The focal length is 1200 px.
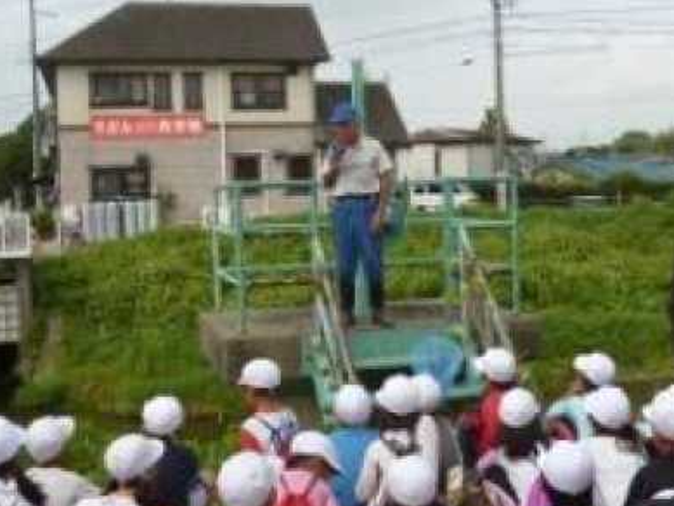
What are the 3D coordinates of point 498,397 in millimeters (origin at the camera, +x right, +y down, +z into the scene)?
(889, 797, 6576)

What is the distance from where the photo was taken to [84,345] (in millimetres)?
18669

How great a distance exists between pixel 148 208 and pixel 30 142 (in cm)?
1871

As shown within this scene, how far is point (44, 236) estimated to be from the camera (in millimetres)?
27250

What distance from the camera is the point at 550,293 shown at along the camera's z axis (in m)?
18.7

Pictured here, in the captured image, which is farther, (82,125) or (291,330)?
(82,125)

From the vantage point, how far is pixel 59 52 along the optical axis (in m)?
33.1

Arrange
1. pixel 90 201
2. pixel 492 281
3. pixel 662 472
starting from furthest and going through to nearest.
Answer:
pixel 90 201 > pixel 492 281 > pixel 662 472

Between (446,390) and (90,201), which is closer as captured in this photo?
(446,390)

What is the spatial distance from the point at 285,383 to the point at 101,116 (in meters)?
24.1

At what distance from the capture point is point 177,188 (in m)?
33.5

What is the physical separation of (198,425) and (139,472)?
10.0 metres

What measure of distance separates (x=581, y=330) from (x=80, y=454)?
8.21m

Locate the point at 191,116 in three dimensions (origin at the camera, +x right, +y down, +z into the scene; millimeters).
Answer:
(-4098, -3839, 33875)

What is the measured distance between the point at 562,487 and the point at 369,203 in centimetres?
464

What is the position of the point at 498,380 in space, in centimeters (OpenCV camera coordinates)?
(92, 72, 678)

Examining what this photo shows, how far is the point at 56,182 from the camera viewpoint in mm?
33812

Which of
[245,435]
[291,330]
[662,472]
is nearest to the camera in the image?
[662,472]

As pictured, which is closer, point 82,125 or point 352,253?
point 352,253

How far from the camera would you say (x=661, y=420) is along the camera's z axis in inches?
182

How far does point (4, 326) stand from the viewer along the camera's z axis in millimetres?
19326

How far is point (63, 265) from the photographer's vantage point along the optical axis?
2079 centimetres

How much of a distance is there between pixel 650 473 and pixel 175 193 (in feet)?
99.4
